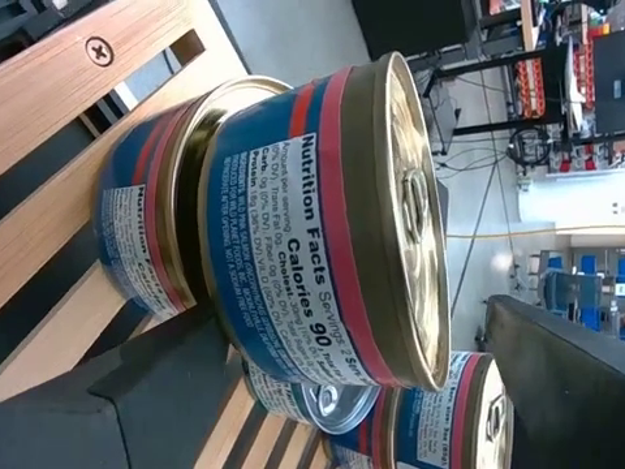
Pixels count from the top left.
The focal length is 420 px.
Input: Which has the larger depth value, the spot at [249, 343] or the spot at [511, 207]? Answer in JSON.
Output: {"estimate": "spot at [511, 207]"}
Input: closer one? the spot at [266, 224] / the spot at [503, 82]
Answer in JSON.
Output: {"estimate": "spot at [266, 224]"}
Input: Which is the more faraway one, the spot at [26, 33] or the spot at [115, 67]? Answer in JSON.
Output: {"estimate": "spot at [26, 33]"}
